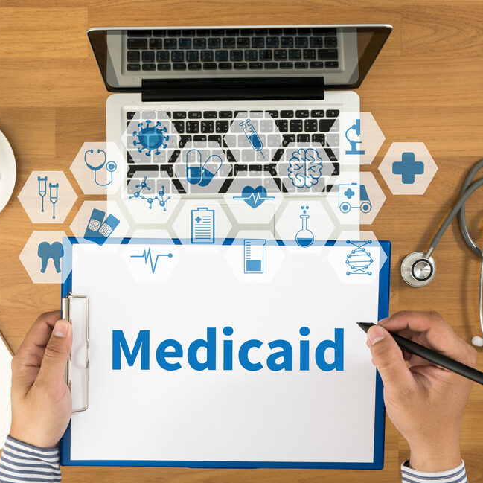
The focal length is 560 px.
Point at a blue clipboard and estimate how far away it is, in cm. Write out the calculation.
Location: (246, 464)
Opposite edges: (68, 424), (380, 386)
Size in the image = √((380 − 68)² + (424 − 386)²) = 314 px
Physical size ≈ 34.7 cm
Distance = focal length × physical size / size in the image = 560 × 34.7 / 314 = 61.9 cm
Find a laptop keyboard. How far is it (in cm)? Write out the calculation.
Location: (222, 135)
Opposite edges: (127, 155), (337, 136)
Size in the image = √((337 − 127)² + (155 − 136)²) = 211 px
Physical size ≈ 24.5 cm
Distance = focal length × physical size / size in the image = 560 × 24.5 / 211 = 65.0 cm
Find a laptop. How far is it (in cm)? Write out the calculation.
Location: (235, 105)
Opposite edges: (108, 112), (358, 100)
Size in the image = √((358 − 108)² + (112 − 100)²) = 250 px
Physical size ≈ 29.0 cm
Distance = focal length × physical size / size in the image = 560 × 29.0 / 250 = 65.0 cm
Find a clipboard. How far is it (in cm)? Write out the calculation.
Location: (95, 371)
Opposite edges: (73, 356), (379, 376)
Size in the image = √((379 − 73)² + (376 − 356)²) = 307 px
Physical size ≈ 33.7 cm
Distance = focal length × physical size / size in the image = 560 × 33.7 / 307 = 61.5 cm
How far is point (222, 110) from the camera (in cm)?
64.9
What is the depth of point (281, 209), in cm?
65.1
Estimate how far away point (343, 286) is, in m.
0.616
